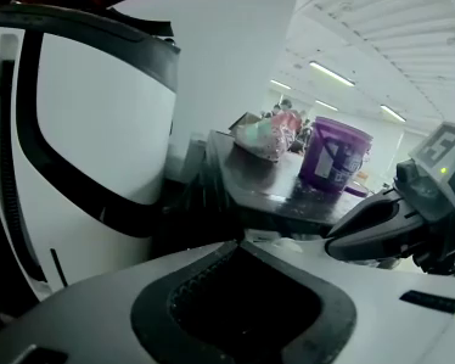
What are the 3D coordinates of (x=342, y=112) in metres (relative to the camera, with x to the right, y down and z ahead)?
(3.418, -1.963, 4.600)

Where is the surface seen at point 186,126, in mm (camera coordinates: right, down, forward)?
(-362, -484, 1539)

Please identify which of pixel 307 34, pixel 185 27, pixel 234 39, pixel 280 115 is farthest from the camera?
pixel 307 34

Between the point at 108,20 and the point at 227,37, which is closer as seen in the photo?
the point at 108,20

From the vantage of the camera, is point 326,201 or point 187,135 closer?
point 326,201

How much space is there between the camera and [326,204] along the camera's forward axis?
0.34 m

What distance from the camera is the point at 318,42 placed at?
2.39 metres

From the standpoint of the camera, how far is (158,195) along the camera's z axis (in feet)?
1.59

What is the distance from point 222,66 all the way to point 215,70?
6.1 centimetres

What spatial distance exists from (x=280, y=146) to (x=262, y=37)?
136.4 cm

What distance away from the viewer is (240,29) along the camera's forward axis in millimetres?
1206

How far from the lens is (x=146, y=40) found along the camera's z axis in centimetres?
27.6

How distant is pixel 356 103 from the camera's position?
4018 millimetres

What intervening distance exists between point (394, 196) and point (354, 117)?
6128 millimetres

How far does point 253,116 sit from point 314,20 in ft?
6.35

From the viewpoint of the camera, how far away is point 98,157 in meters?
0.31

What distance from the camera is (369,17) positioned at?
1309 millimetres
